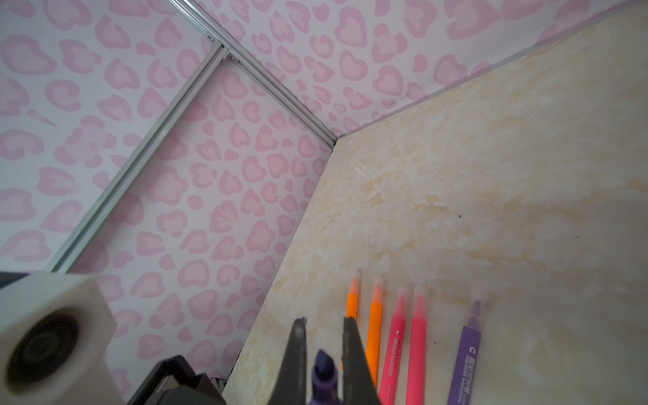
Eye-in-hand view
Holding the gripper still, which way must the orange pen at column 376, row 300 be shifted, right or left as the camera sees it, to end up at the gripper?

Left

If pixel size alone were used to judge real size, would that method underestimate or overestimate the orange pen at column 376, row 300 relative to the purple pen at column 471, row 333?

Underestimate

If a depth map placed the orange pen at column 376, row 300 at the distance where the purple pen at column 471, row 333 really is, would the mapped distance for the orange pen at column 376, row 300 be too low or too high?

Too low

